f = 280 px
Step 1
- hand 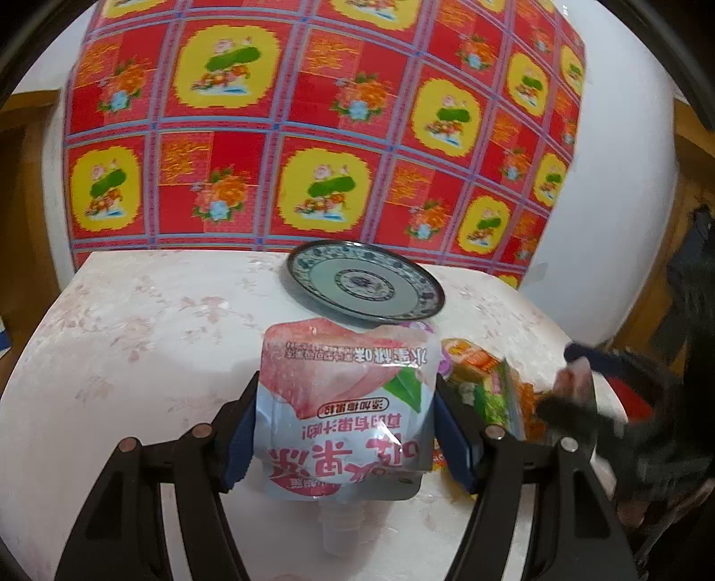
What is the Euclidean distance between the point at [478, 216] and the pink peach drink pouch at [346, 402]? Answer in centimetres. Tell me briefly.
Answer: They're about 43.1 cm apart.
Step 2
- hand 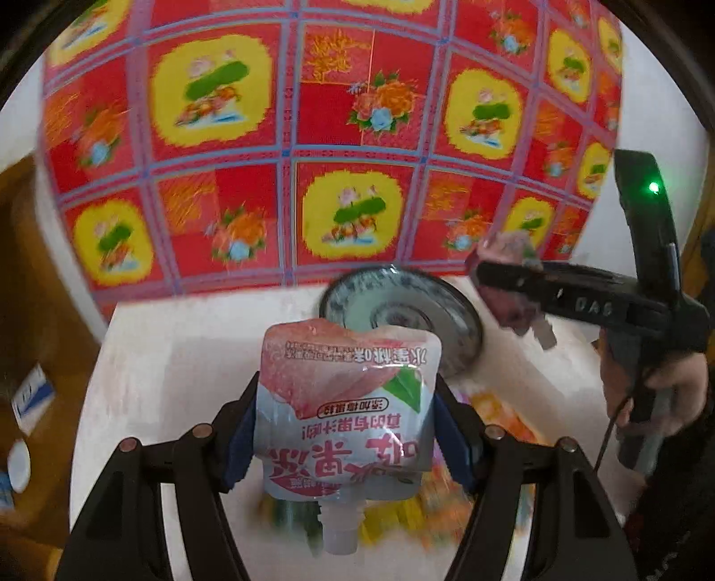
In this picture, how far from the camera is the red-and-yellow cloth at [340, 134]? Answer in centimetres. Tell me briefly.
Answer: That's 22.5 cm.
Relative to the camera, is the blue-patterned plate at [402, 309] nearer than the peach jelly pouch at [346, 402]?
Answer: No
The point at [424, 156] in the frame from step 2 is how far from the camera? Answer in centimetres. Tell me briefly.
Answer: 25.7 cm.
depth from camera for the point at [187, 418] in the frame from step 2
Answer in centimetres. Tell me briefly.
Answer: That's 17.7 cm.
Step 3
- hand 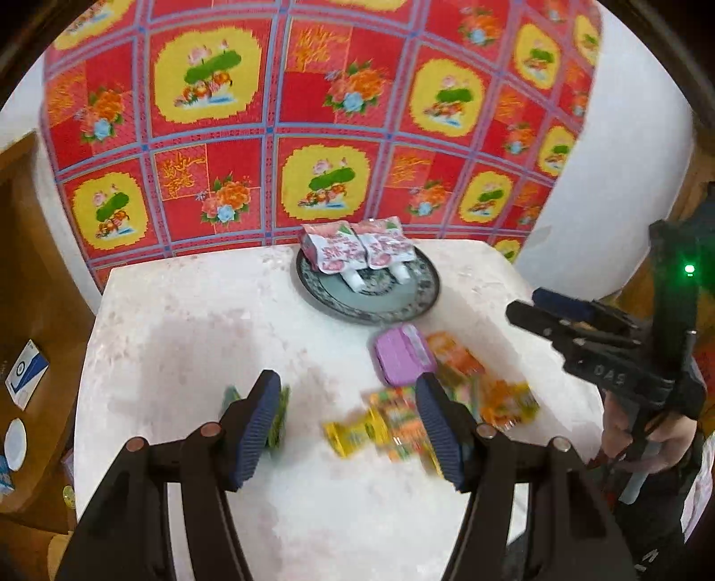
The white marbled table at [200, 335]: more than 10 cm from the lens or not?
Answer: Yes
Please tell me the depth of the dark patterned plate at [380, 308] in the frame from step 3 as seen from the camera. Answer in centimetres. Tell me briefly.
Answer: Close to 29.8 cm.
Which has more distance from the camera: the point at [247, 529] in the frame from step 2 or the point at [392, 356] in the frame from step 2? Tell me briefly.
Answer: the point at [247, 529] in the frame from step 2
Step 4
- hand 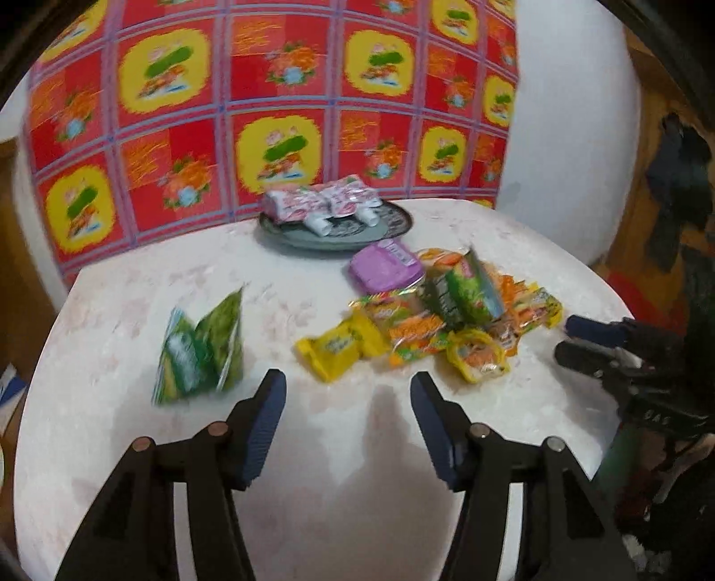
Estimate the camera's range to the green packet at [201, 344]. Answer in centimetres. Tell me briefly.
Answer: The depth is 12.1 cm.
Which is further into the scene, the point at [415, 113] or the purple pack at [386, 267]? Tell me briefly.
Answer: The farther one is the point at [415, 113].
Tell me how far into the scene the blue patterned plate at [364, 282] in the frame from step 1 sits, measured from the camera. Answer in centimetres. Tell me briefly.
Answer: About 30.5 cm.
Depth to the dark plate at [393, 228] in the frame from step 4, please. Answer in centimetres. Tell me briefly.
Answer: The depth is 29.9 cm.
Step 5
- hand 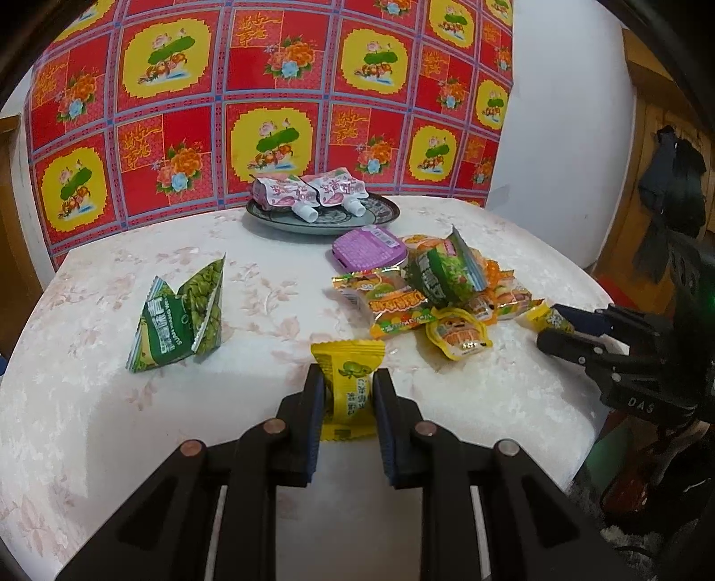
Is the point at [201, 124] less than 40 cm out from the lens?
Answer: Yes
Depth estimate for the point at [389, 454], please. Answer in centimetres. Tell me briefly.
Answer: It's roughly 7.1 cm from the lens.
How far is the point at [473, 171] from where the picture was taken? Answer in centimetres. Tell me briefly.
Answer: The point at [473, 171] sits about 50.0 cm away.
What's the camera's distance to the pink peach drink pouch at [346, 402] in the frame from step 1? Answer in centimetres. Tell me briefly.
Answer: Roughly 9.5 cm.
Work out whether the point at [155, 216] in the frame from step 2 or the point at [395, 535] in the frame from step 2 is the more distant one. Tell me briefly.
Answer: My answer is the point at [155, 216] in the frame from step 2.
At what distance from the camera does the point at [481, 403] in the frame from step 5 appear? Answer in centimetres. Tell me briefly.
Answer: Its depth is about 12.3 cm.
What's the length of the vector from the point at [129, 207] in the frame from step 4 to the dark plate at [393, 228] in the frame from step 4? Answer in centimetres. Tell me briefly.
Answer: Around 34.0 cm, point to point.
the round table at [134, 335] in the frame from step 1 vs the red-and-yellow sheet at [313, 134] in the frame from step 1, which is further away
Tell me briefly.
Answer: The red-and-yellow sheet is the more distant one.
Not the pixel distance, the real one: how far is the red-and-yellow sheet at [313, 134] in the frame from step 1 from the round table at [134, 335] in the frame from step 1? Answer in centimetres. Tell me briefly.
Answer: About 27.9 cm, straight-line.
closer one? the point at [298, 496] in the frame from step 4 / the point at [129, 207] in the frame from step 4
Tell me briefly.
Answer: It looks like the point at [298, 496] in the frame from step 4 is nearer.
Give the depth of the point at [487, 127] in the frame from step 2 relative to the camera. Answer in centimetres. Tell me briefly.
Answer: Close to 23.8 cm.
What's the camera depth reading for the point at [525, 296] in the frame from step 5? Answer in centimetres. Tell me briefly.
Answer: Somewhere near 17.1 cm.
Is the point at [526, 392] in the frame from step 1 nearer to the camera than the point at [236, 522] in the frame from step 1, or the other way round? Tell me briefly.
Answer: The point at [236, 522] in the frame from step 1 is the nearer one.
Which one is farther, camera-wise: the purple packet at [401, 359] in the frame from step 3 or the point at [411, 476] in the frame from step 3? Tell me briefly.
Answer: The purple packet at [401, 359] in the frame from step 3.
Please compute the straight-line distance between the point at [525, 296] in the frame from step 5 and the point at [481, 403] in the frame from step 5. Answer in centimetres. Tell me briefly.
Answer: About 9.7 cm.
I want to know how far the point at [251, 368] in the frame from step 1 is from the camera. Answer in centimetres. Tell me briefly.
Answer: The depth is 17.5 cm.
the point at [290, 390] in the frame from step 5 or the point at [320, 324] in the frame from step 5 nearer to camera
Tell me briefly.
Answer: The point at [290, 390] in the frame from step 5 is closest.
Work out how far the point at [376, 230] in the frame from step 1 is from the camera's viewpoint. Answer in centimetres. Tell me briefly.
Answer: The depth is 37.8 cm.
